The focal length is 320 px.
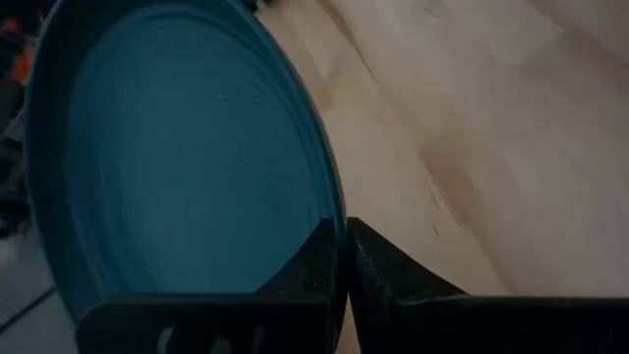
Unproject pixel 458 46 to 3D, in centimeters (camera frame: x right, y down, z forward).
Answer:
(12.9, -12.2, 28.9)

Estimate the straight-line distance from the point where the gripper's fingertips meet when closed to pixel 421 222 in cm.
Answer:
15.7

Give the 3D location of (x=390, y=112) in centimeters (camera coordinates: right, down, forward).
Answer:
(7.0, -6.5, 30.3)

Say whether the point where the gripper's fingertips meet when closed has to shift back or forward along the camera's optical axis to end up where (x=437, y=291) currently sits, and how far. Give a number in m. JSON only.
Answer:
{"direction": "back", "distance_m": 0.049}

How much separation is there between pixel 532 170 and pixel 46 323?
3205 millimetres

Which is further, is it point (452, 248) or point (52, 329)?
point (52, 329)

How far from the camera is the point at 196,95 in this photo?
140 mm

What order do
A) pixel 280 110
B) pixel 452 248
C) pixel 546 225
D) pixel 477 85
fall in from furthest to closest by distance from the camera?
pixel 477 85, pixel 452 248, pixel 546 225, pixel 280 110

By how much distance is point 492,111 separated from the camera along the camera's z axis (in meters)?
0.250

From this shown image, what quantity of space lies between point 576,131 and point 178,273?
10.44 inches

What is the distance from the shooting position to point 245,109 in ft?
0.419

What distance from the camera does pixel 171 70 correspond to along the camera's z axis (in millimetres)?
144

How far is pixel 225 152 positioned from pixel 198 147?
1.7cm

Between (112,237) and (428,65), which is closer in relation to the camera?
(112,237)

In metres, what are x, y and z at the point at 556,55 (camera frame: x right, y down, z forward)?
(0.182, -0.095, 0.238)

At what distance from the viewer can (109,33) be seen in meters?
0.154

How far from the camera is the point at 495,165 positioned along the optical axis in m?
0.234

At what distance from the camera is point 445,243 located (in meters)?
0.233

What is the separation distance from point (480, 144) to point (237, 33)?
0.203 m

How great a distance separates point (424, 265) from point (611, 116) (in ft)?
0.515

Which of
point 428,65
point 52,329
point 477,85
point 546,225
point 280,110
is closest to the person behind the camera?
point 280,110

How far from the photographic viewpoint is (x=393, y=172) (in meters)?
0.278

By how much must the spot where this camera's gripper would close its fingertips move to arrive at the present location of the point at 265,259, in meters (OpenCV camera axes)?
(-0.032, 0.014, 0.025)

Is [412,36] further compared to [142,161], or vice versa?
[412,36]

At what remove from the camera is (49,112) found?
17.8 centimetres

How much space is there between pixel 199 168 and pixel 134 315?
12.0 centimetres

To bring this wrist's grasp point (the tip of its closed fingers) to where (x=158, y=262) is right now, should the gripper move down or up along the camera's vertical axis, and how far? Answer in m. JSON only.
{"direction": "down", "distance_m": 0.024}
